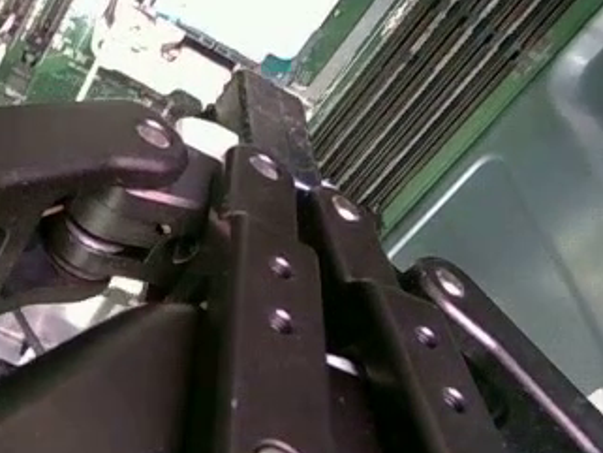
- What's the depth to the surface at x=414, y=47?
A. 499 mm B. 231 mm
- B. 231 mm
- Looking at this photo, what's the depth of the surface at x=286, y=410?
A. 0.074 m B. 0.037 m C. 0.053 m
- A. 0.074 m
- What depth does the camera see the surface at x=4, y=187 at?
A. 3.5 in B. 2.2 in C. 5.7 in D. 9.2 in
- A. 3.5 in
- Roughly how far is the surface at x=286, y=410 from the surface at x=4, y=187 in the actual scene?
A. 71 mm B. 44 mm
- B. 44 mm
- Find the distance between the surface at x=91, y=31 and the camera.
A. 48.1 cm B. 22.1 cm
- B. 22.1 cm
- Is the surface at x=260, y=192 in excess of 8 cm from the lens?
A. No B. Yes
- B. Yes
